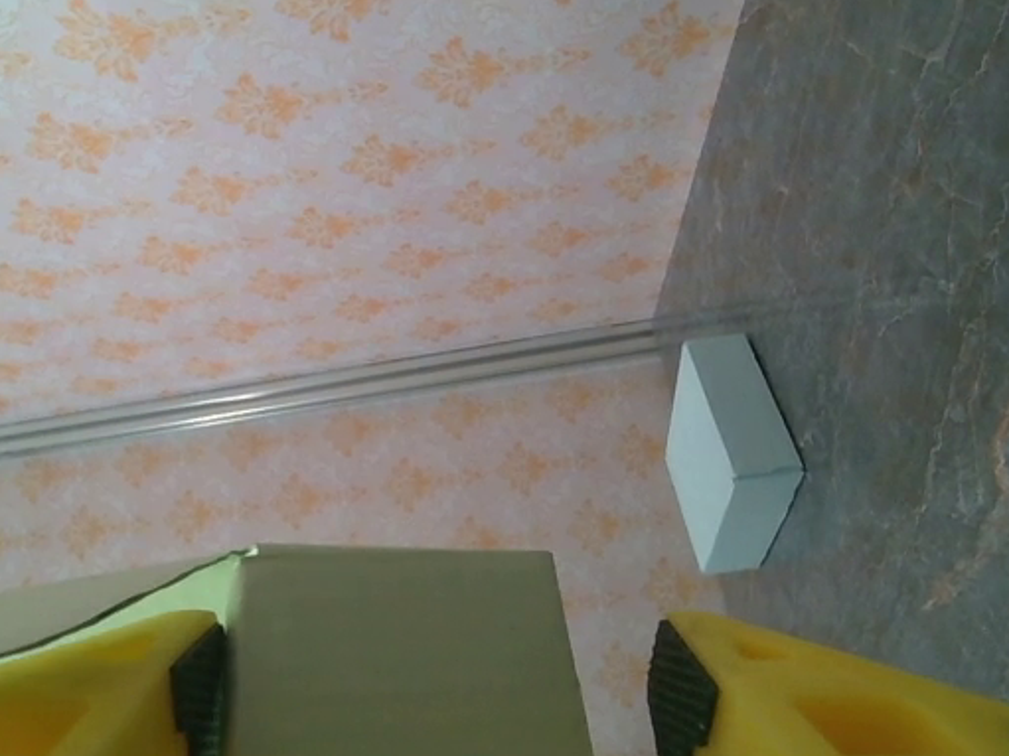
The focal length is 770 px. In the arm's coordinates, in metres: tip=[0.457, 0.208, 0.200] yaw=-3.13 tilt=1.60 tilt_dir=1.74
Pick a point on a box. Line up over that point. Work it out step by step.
Box: pixel (391, 695)
Going straight down, the gripper lands at: (460, 641)
Gap right in the image: about -0.003 m
Gap up in the image: about 0.008 m, after correcting for the viewing angle (in raw pixels, the point is below the landing spot)
Image right, in the arm's axes = (cos(yaw), sin(yaw)) = (cos(-3.13), sin(-3.13)) = (-1.000, -0.012)
Image up, in the arm's axes = (-sin(yaw), cos(yaw)) = (0.012, -1.000)
Move = gap right * image right + gap up * image up = -0.003 * (-1.000, -0.012) + 0.008 * (0.012, -1.000) = (0.003, -0.008) m
Goal = tip + move = (0.457, 0.208) + (0.003, -0.008) = (0.460, 0.200) m
Length of the move = sqrt(0.003^2 + (-0.008)^2) = 0.009 m
Lined up before the move (within 0.02 m)? 0.009 < 0.02, so yes
